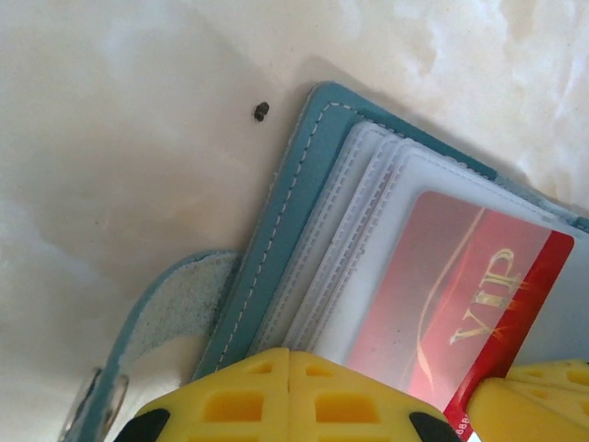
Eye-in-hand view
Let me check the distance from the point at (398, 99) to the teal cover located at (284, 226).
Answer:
about 4 centimetres
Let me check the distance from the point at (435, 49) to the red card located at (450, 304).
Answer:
about 6 centimetres
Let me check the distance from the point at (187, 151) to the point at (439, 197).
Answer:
about 6 centimetres
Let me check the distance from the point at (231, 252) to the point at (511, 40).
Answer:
about 9 centimetres
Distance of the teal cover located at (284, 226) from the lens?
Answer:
about 8 centimetres
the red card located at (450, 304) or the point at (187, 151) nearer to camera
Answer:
the point at (187, 151)
